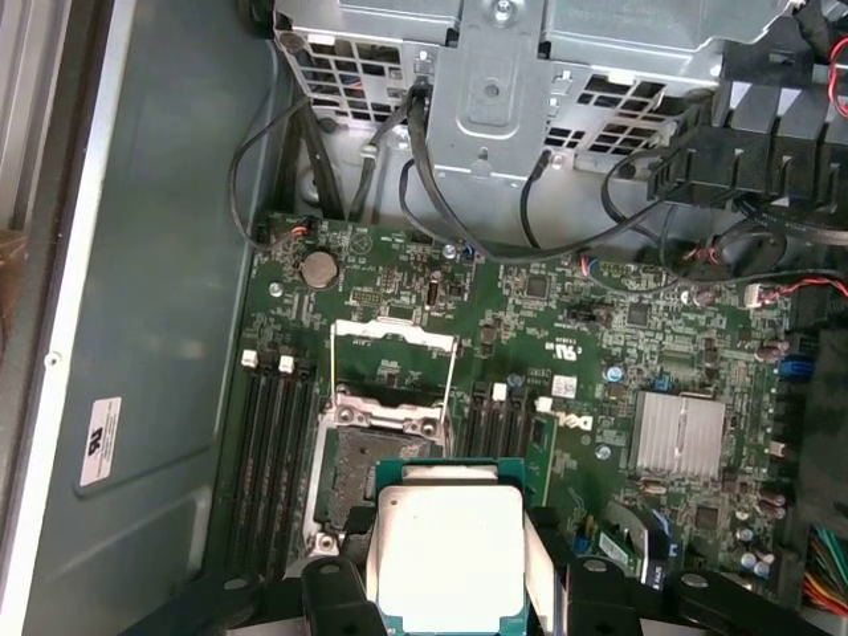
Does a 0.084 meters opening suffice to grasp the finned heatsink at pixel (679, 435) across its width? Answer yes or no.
Yes.
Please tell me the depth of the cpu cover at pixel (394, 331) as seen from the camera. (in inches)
11.7
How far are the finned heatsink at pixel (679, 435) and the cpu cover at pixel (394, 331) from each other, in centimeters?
16.4
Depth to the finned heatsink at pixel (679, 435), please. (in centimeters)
28.0
